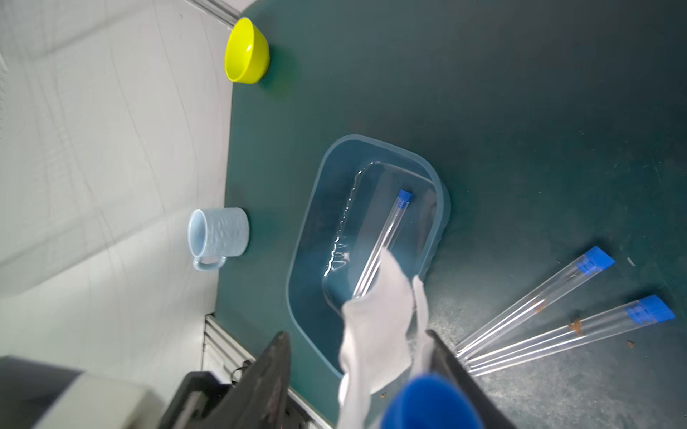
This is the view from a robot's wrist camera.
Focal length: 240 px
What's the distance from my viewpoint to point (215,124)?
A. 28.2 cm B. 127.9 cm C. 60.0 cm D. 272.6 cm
C. 60.0 cm
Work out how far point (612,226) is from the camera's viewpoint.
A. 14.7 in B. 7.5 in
B. 7.5 in
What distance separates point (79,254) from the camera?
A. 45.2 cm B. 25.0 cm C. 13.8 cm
A. 45.2 cm
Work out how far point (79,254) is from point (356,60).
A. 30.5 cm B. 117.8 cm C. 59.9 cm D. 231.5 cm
C. 59.9 cm
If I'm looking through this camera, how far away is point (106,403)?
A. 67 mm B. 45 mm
A. 67 mm
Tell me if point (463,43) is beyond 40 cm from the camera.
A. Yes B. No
B. No
